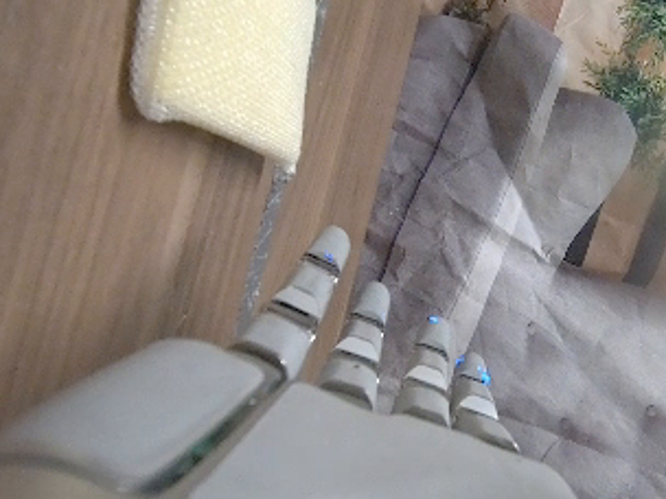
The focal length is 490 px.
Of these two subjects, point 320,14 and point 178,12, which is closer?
point 178,12

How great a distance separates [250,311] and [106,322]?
11.5 centimetres

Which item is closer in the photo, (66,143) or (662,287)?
(66,143)

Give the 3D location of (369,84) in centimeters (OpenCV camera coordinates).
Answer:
(3.4, -12.3, 41.7)

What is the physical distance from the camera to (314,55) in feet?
0.985

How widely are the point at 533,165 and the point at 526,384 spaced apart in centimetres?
22.2

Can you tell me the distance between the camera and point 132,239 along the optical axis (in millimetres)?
190

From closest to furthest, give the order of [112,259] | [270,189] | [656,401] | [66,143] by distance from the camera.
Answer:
1. [66,143]
2. [112,259]
3. [270,189]
4. [656,401]

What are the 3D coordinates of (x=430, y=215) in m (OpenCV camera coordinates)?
(0.108, -0.034, 0.529)

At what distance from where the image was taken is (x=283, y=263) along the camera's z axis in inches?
12.88

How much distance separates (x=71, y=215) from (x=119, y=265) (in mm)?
27

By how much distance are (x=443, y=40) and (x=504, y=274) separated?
246 mm

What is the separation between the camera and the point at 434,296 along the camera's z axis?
1.672ft

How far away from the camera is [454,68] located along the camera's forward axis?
21.24 inches

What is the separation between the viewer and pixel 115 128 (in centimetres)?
17.2

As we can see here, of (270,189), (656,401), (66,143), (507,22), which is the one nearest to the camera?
(66,143)

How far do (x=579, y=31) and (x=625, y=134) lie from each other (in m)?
0.114

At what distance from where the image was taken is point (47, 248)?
159 millimetres

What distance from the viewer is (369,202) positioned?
1.657 ft

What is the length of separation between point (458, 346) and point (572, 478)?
0.177 meters

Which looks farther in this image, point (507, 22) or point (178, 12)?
point (507, 22)

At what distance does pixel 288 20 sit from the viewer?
0.695 ft

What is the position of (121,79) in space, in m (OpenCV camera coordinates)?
(-0.058, -0.045, 0.170)
